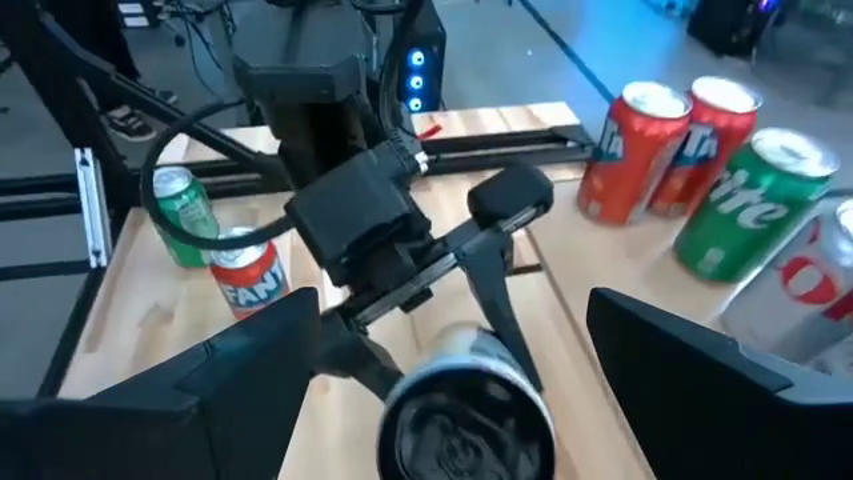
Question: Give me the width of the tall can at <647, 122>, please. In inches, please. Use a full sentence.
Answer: A grasp on the tall can at <647, 122> requires a jaw opening of about 2.3 in.

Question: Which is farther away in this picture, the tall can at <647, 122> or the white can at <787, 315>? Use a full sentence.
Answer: Of the tall can at <647, 122> and the white can at <787, 315>, the camera is farther from the tall can.

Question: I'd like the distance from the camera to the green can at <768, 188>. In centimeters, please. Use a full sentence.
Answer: The green can at <768, 188> is at a depth of 30.3 cm.

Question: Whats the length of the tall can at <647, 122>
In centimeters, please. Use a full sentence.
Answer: The longest visible dimension of the tall can at <647, 122> is 12.8 cm.

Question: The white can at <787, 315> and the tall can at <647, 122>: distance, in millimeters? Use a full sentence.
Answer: The 3D distance between the white can at <787, 315> and the tall can at <647, 122> comes to 168 mm.

